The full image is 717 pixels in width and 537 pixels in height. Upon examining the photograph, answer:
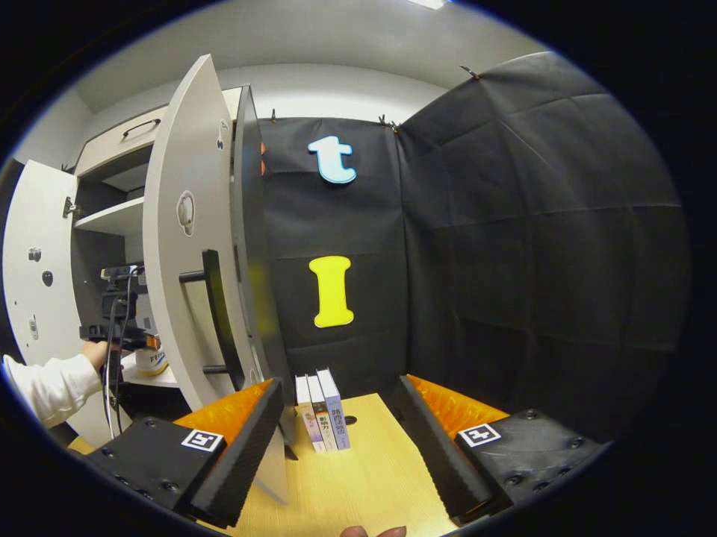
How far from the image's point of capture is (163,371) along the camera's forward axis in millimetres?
369

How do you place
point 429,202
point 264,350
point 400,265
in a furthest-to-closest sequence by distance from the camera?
1. point 400,265
2. point 429,202
3. point 264,350

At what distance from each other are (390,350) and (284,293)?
0.579 m

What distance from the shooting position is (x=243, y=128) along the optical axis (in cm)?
37.1

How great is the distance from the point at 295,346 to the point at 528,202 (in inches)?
39.88

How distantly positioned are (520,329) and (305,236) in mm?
852

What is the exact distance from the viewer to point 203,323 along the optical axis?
0.193 metres

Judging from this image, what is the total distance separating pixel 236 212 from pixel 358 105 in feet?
3.812

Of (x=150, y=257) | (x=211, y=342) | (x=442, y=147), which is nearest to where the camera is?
(x=150, y=257)

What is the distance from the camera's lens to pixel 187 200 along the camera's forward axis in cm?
17.7

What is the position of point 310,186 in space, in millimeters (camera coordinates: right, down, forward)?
(-195, -394, 934)

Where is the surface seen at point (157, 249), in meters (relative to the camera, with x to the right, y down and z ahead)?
(-0.139, -0.017, 0.123)

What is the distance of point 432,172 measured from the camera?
88.3 centimetres

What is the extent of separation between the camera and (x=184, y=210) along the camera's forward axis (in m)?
0.173

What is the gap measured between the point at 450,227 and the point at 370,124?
0.761m

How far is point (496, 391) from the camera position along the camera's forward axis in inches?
24.51

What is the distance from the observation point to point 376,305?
1.036 metres

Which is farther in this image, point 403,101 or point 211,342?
point 403,101

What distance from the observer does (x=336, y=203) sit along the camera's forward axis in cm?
97.3

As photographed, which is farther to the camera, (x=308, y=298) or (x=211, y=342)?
(x=308, y=298)

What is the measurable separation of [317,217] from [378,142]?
22.21 inches

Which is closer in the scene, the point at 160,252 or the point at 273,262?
the point at 160,252

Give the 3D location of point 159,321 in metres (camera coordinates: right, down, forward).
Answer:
(-0.142, 0.043, 0.125)
